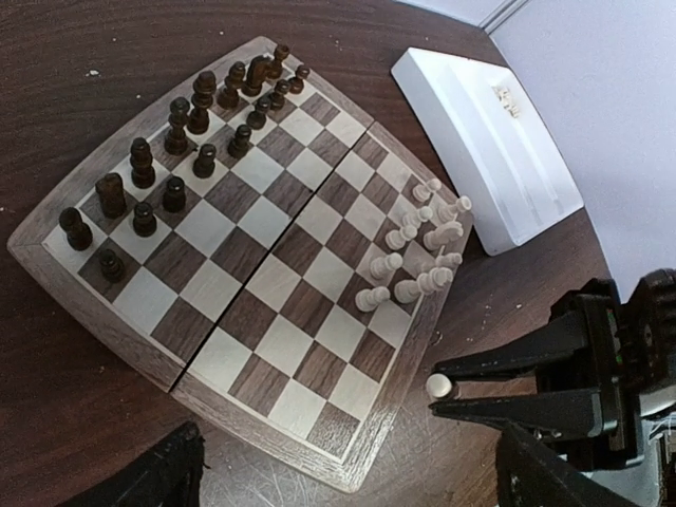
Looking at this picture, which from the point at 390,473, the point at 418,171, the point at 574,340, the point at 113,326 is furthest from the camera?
the point at 418,171

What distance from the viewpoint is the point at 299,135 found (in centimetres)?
27.6

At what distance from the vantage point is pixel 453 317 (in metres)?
0.33

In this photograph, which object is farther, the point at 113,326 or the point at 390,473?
the point at 390,473

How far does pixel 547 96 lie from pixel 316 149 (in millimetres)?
641

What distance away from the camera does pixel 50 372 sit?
164mm

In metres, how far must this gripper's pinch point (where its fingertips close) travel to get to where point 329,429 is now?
0.14

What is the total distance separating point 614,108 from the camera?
1.712ft

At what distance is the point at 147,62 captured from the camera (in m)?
0.25

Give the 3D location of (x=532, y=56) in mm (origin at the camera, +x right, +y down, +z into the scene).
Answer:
(412, -462, 627)

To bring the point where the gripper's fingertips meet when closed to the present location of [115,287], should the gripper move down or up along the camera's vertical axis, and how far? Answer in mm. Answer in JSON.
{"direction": "up", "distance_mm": 39}

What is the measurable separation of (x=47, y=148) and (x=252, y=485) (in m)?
0.29

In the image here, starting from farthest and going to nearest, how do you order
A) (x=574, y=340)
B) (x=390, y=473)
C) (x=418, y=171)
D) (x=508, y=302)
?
(x=508, y=302)
(x=418, y=171)
(x=390, y=473)
(x=574, y=340)

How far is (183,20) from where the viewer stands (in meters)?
0.28

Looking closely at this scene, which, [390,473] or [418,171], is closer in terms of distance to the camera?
[390,473]

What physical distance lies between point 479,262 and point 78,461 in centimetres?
40.2

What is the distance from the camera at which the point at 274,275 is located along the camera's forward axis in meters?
0.23

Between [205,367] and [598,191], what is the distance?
2.480 feet

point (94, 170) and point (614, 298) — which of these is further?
point (94, 170)

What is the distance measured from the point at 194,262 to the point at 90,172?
0.322ft

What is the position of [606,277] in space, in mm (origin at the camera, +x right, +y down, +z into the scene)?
(502, 26, 565)

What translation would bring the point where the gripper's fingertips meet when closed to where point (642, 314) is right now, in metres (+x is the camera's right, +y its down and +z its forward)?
(0.109, -0.034, 0.007)

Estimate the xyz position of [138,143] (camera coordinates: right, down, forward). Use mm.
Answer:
(-119, -69, 171)

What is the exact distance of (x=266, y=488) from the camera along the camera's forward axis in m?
0.21

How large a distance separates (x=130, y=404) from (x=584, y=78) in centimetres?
86.3

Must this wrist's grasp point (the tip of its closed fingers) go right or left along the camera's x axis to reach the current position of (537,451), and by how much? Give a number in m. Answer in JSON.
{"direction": "right", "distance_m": 0.047}

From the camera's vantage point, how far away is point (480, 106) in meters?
0.43
